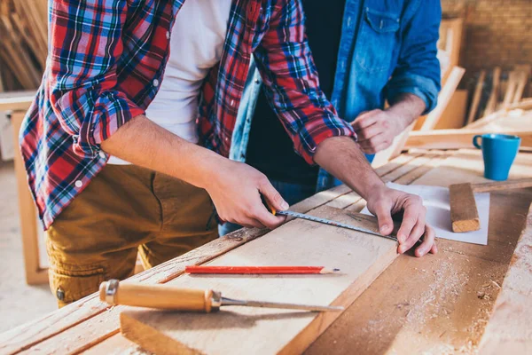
- i need the depth for the blue ceramic mug
- roughly 1.285 meters
- I want to know how far the red pencil is from the camera.
- roughly 0.868 meters
- So how far away from us is the chisel in this picture?
- roughly 0.789 meters
